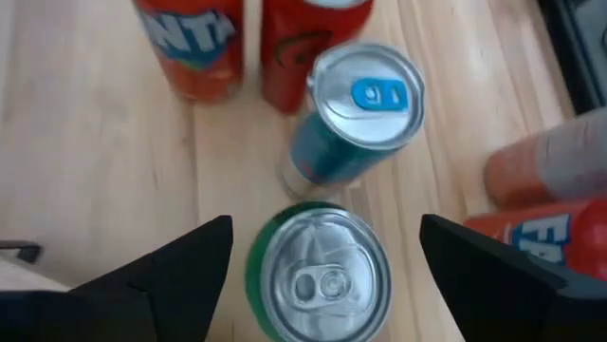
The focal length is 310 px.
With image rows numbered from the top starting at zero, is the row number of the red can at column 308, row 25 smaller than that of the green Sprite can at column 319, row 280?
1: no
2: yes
2: yes
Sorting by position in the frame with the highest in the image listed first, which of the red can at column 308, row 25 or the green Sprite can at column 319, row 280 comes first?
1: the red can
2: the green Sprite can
1: the red can
